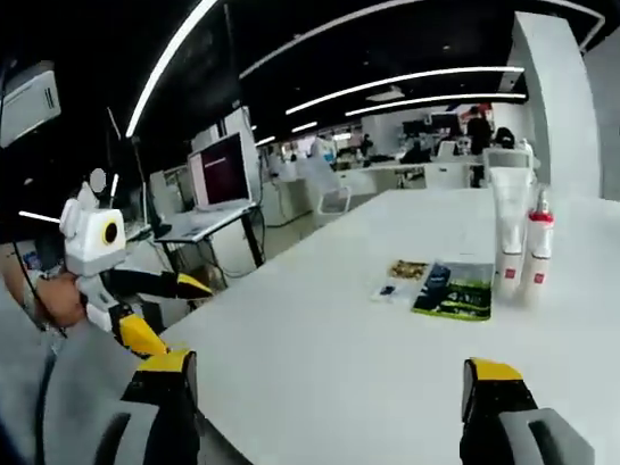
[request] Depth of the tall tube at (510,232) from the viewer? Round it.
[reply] The depth is 22 cm.
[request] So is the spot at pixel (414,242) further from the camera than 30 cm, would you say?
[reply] Yes.
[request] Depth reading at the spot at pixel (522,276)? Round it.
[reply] 22 cm from the camera.
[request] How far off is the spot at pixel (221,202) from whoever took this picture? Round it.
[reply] Approximately 81 cm.
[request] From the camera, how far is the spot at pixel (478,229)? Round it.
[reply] Maybe 49 cm.
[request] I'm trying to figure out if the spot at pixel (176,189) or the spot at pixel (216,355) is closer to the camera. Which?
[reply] Going with the spot at pixel (216,355).
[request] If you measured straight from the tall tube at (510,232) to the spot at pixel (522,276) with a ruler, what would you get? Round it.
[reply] Estimated: 6 cm.
